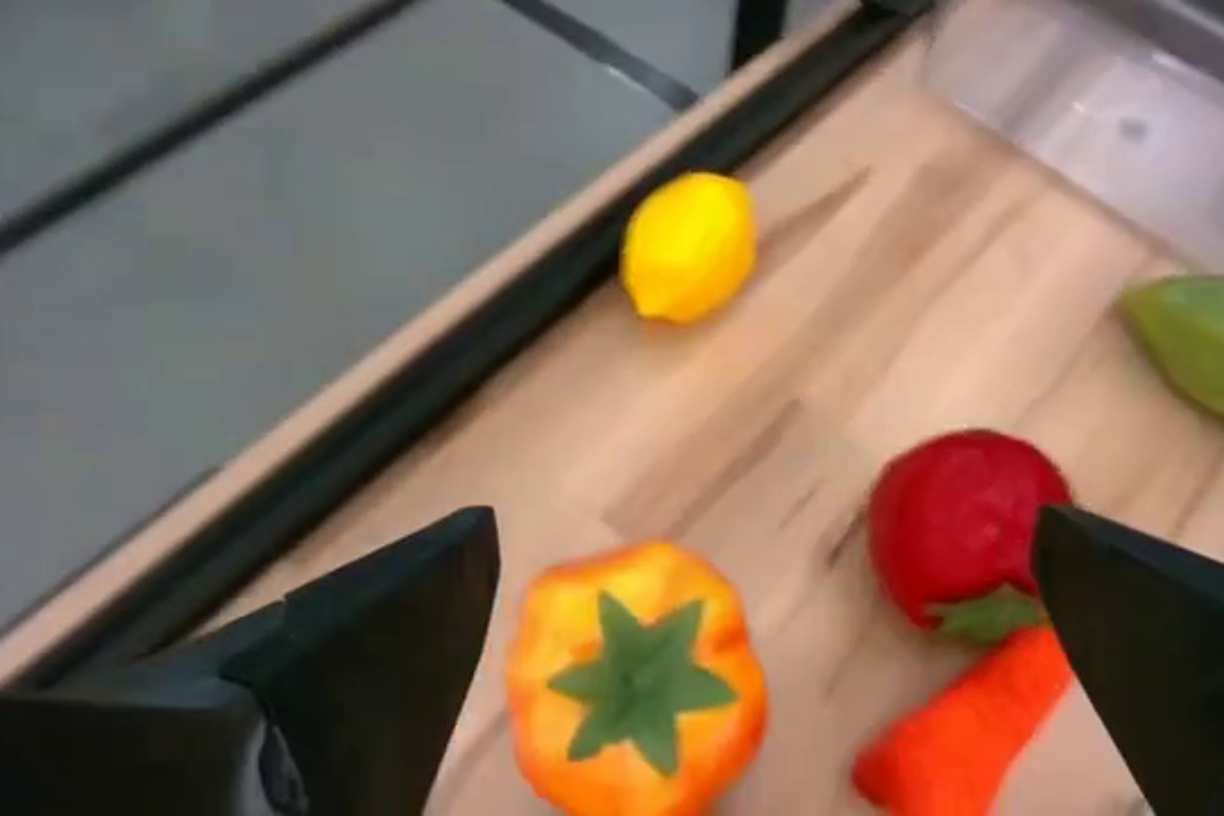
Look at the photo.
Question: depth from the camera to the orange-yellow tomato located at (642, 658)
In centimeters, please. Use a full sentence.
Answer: The distance between the lens and the orange-yellow tomato located at (642, 658) is 19.6 centimeters.

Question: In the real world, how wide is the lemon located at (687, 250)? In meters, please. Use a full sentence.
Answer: The width of the lemon located at (687, 250) is 0.051 meters.

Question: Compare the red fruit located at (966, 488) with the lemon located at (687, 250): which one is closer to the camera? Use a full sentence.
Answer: Depth-wise, of the red fruit located at (966, 488) and the lemon located at (687, 250), the nearer is the red fruit.

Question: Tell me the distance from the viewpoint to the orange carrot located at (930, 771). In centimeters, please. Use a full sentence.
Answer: The range from the camera to the orange carrot located at (930, 771) is 20.8 centimeters.

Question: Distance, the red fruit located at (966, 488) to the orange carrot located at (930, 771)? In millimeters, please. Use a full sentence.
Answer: The actual distance between the red fruit located at (966, 488) and the orange carrot located at (930, 771) is close to 82 millimeters.

